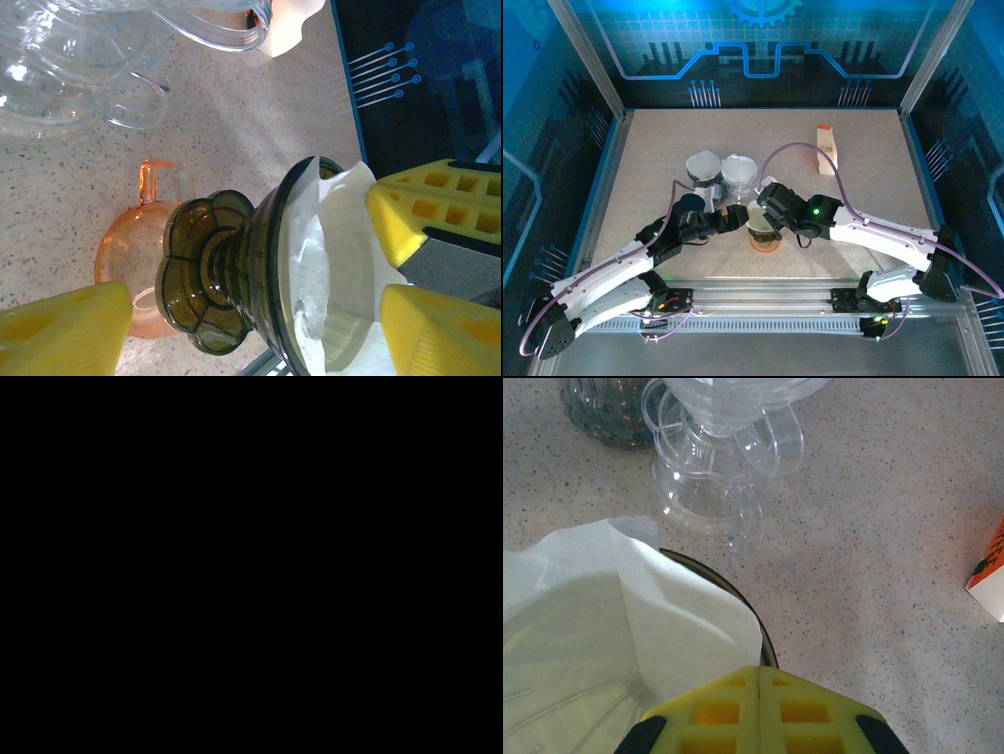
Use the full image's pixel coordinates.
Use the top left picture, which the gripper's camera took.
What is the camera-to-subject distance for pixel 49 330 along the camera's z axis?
6.2 centimetres

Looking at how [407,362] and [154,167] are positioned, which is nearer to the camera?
[407,362]

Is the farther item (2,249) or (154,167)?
(154,167)

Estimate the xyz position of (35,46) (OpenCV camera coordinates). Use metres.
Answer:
(-0.085, -0.056, 0.120)

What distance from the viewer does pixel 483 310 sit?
71 millimetres

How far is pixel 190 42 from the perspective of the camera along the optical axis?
1.077ft

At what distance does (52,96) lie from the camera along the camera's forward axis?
0.21 meters

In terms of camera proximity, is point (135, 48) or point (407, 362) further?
point (135, 48)

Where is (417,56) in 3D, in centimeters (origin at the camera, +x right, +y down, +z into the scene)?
(35.9, -28.2, 64.7)

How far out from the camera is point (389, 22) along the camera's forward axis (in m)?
0.68

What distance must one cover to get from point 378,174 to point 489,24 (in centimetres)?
34.5

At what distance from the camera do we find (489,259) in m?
0.11

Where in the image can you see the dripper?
(235, 282)

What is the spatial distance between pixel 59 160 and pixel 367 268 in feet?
0.69

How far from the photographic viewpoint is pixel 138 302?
0.23m

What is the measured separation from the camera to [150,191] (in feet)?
0.74

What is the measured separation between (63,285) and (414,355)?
0.21 meters

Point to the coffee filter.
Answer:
[337,259]

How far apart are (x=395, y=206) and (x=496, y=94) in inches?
24.27
